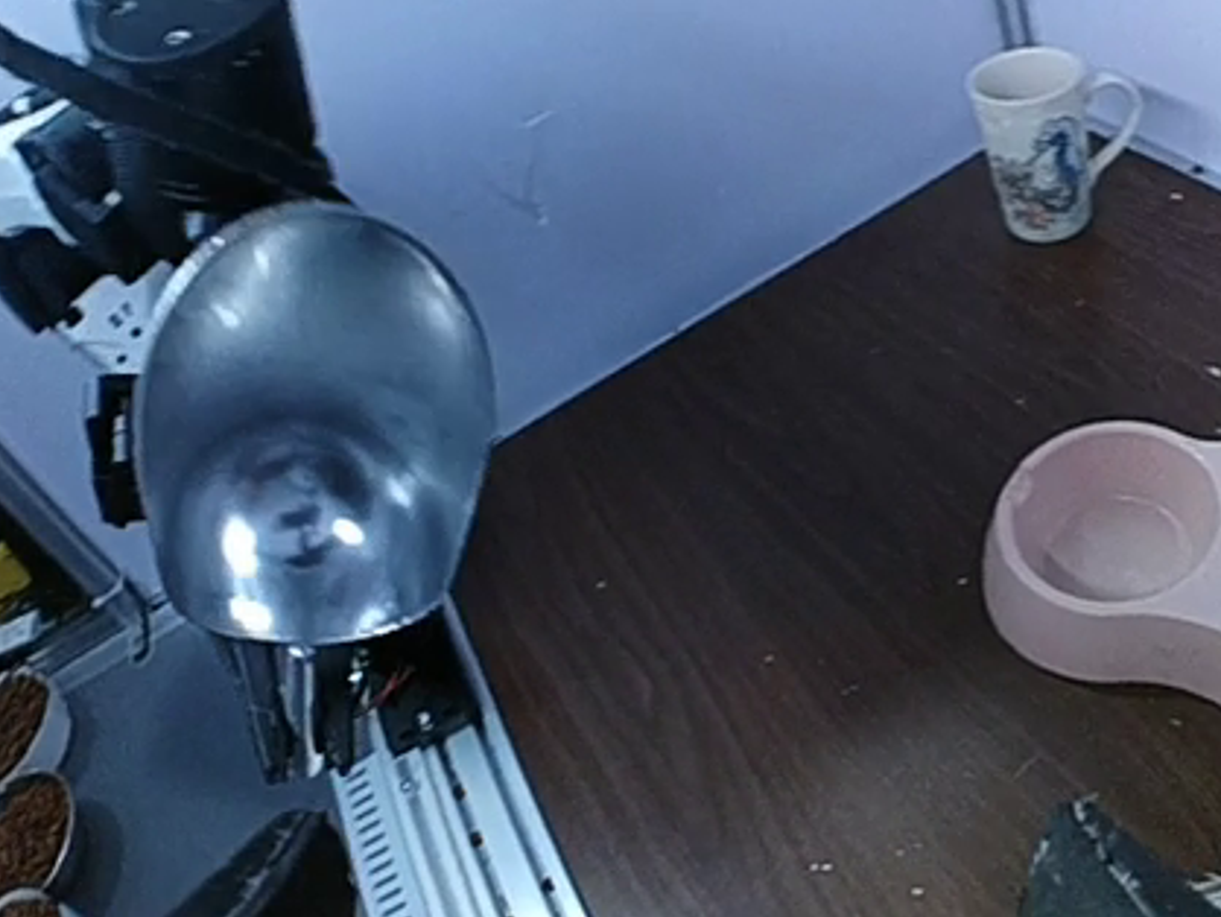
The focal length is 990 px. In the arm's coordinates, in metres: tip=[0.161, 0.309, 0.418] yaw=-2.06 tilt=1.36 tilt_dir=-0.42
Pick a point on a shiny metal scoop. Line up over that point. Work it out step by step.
Shiny metal scoop: pixel (314, 395)
Going straight down, the gripper lands: below the picture
Offset right in the picture ≈ -0.070 m
Offset up in the picture ≈ 0.096 m
Picture right, in the arm's axes = (cos(yaw), sin(yaw)) = (cos(-2.06), sin(-2.06)) = (-0.470, -0.883)
Picture up, in the arm's axes = (-sin(yaw), cos(yaw)) = (0.883, -0.470)
Move = offset right × picture right + offset up × picture up = -0.070 × (-0.470, -0.883) + 0.096 × (0.883, -0.470) = (0.118, 0.017) m
Target = tip + move = (0.161, 0.309) + (0.118, 0.017) = (0.279, 0.326) m
Distance to move = √(0.118² + 0.017²) = 0.119 m
Lined up before the move (within 0.02 m)? 0.119 ≥ 0.02, so no
